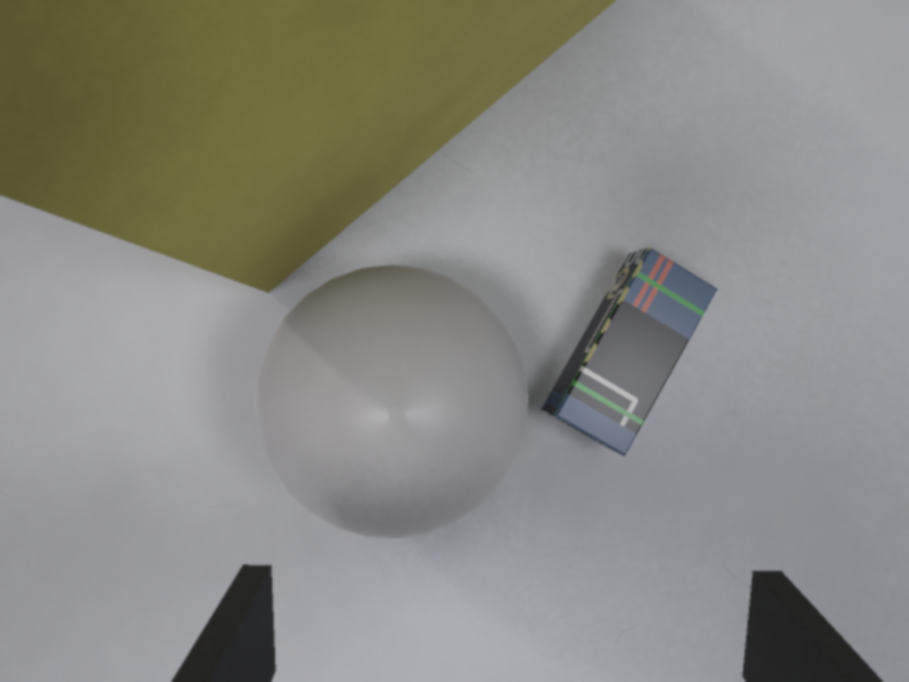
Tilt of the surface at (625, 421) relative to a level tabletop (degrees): 0°
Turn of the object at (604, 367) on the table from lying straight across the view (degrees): 60°
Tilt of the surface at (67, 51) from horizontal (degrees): 90°
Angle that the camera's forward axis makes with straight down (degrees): 6°
